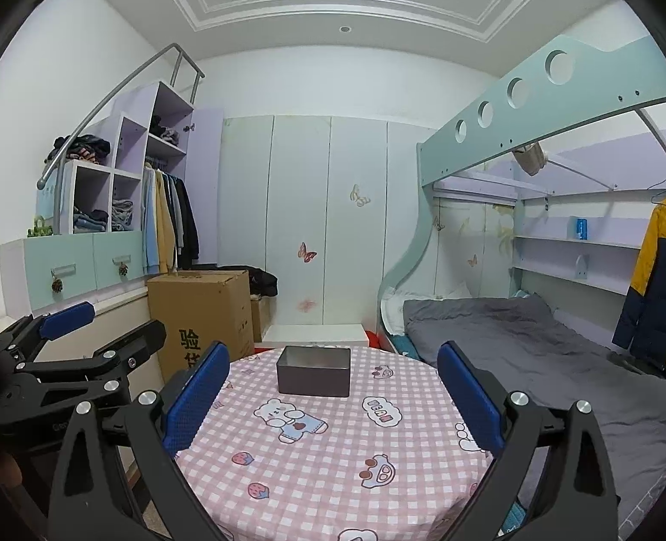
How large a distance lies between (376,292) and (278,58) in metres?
1.94

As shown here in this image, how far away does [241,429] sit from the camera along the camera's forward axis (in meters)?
0.36

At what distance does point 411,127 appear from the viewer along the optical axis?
5.380ft

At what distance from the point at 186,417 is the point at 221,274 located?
1205 millimetres

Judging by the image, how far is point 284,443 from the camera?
1.108 ft

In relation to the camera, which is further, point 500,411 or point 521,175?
point 521,175

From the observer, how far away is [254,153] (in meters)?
1.62

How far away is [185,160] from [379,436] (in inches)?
73.37

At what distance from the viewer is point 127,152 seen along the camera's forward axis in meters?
1.02

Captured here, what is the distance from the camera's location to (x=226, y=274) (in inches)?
46.12

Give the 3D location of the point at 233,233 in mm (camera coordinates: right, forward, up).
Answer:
(-671, 1683, 251)

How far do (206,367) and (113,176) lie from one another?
50.40 inches

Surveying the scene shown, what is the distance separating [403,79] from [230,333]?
81.39 inches

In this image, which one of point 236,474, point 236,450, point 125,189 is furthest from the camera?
point 125,189

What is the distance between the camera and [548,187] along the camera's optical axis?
1320 millimetres

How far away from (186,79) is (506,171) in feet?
8.76

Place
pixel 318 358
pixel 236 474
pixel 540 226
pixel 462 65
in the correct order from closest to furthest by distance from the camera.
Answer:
pixel 236 474 < pixel 318 358 < pixel 540 226 < pixel 462 65

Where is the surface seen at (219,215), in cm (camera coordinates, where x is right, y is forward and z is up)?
(-76.8, 165.9, 37.6)

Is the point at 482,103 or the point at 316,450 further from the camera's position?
the point at 482,103

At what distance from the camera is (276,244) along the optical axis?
67.43 inches

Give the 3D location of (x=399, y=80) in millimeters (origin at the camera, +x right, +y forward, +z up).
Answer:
(507, 1601, 1450)

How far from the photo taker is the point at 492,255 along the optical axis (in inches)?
69.73
